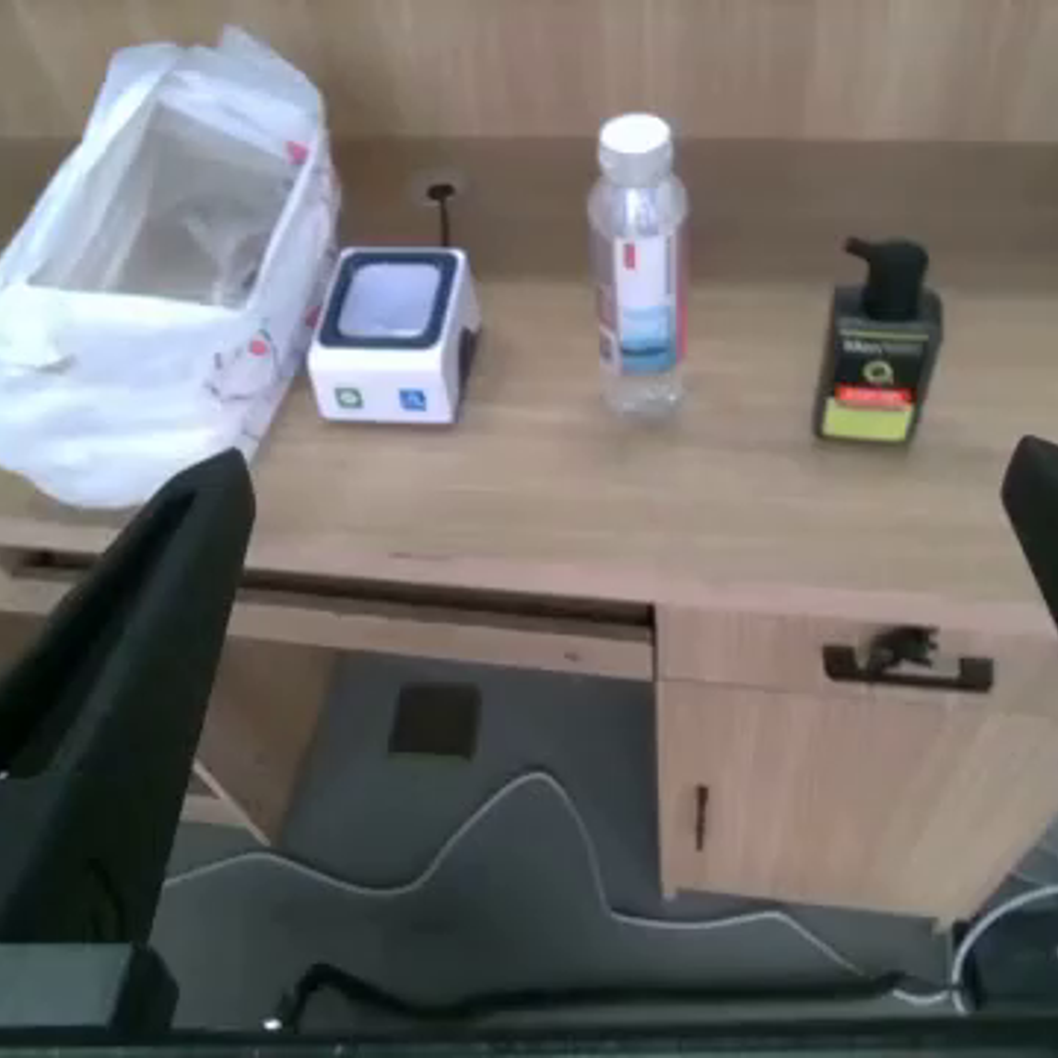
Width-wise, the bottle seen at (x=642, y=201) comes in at 2 in.
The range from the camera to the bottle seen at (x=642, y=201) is 21 in.
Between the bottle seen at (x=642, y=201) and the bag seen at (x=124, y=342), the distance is 12 in.
